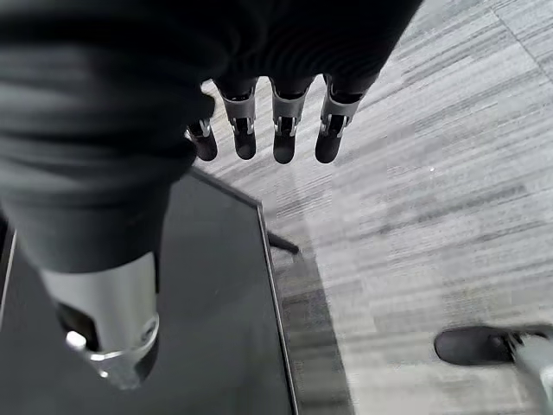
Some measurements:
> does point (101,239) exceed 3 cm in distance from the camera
yes
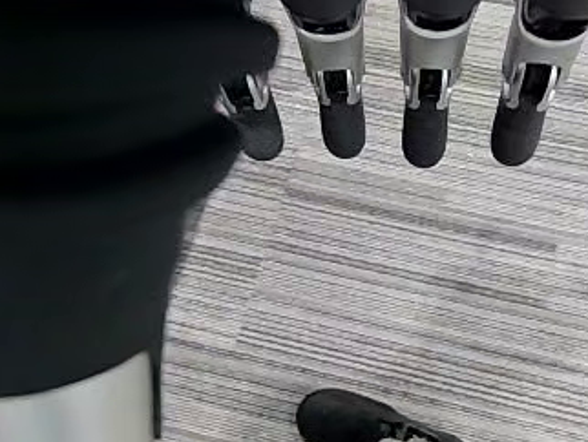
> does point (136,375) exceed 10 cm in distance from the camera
no
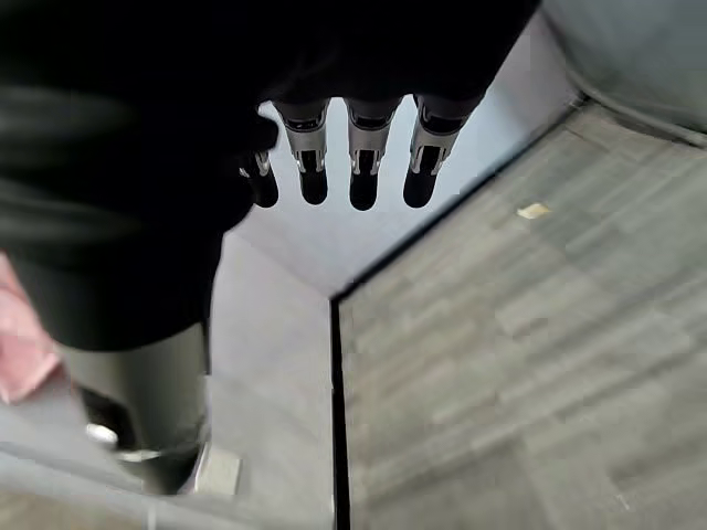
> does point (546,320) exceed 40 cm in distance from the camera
yes
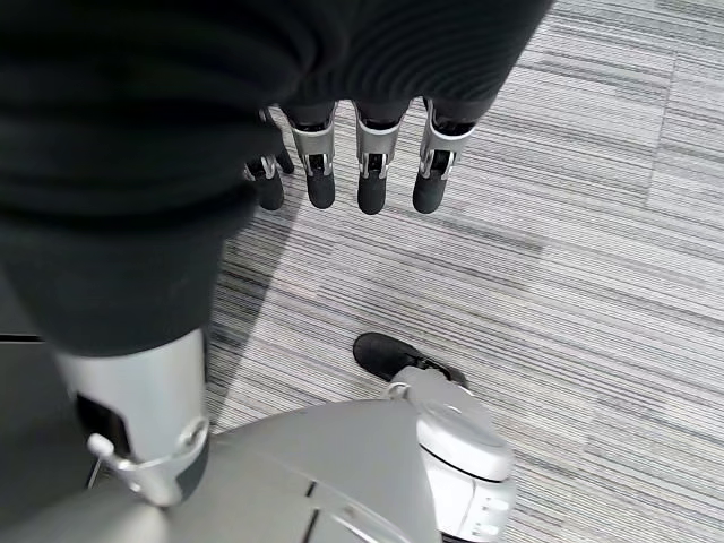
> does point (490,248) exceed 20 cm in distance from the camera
yes
